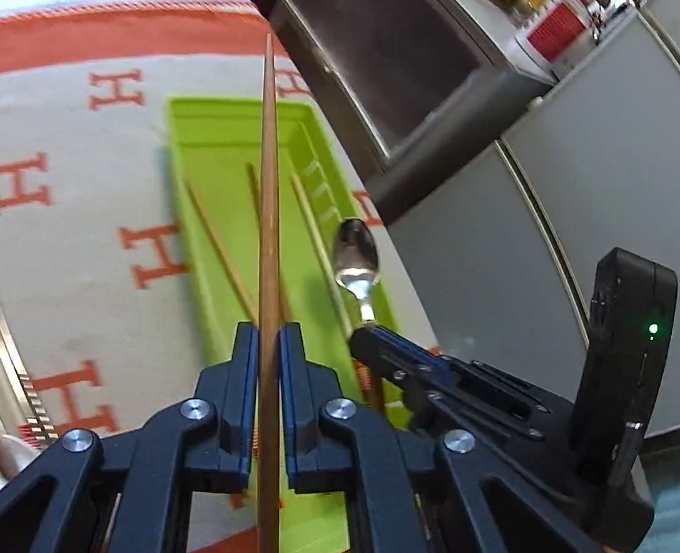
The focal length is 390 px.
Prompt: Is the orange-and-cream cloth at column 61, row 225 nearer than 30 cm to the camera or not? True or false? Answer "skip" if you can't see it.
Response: true

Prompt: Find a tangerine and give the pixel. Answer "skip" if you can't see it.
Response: skip

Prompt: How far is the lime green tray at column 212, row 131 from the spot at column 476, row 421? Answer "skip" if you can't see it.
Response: 25.2 cm

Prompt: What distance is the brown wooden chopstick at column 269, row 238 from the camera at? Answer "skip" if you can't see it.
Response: 12.9 cm

